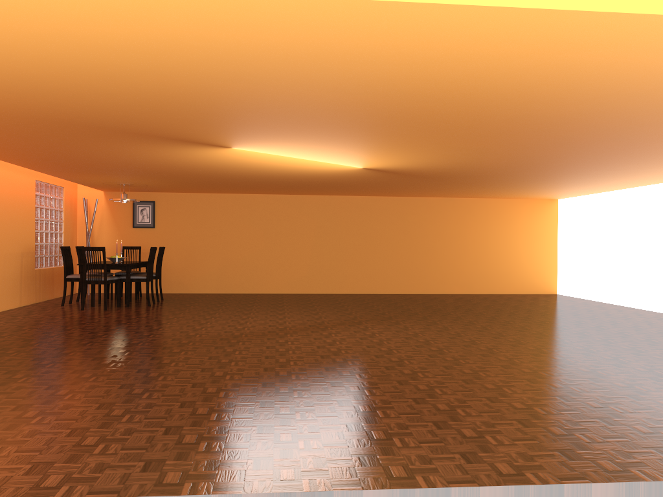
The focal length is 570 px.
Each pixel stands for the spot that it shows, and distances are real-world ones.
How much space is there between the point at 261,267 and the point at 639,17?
8220mm

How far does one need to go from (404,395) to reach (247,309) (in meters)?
4.45

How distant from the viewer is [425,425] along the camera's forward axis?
9.00 ft

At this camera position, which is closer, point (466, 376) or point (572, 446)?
point (572, 446)

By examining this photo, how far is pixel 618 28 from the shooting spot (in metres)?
2.23

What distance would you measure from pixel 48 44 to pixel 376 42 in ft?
4.66

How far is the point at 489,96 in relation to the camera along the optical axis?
10.7ft

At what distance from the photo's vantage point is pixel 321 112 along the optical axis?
3727mm

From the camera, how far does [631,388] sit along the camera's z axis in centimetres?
350

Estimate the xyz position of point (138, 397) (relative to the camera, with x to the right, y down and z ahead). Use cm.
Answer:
(-107, 83, 318)

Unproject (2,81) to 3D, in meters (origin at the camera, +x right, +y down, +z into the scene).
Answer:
(-1.76, -0.89, 3.08)

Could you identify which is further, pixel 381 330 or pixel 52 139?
pixel 381 330

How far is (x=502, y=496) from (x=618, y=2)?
1.84m

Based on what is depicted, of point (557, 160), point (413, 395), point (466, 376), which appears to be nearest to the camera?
point (413, 395)

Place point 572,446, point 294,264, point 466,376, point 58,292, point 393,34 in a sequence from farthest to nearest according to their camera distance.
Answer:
point 294,264
point 58,292
point 466,376
point 572,446
point 393,34

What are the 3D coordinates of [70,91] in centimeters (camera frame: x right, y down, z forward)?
(-148, -89, 326)

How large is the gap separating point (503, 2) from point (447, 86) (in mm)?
1030

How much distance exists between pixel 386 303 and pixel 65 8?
6.76 metres

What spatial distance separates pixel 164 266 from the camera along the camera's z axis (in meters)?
9.76

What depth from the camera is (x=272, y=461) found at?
89.2 inches

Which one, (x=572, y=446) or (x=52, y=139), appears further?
(x=52, y=139)

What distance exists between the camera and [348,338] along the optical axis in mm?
5278

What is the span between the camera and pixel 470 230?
10255mm
